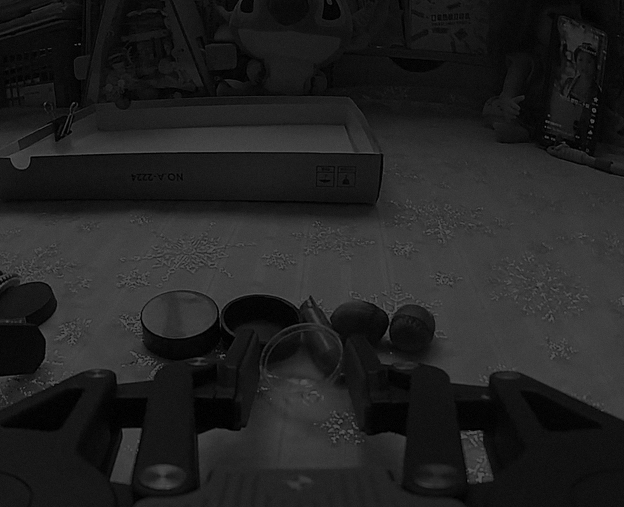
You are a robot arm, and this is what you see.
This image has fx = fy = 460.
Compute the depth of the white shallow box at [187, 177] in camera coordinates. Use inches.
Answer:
12.0in
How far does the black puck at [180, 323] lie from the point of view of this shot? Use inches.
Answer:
7.2in
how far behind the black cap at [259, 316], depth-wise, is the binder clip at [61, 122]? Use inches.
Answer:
8.5in
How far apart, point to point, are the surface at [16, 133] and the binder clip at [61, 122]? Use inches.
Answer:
6.6in
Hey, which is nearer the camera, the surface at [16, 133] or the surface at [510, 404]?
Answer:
The surface at [510, 404]
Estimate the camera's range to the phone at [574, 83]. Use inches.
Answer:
18.1in
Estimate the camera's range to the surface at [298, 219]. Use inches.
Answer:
11.6in
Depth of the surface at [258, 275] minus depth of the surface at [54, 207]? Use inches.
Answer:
-2.5in
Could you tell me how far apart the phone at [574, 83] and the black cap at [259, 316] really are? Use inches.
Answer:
18.8in
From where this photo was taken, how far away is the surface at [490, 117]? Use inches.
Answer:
21.3in
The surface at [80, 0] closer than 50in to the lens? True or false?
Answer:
True
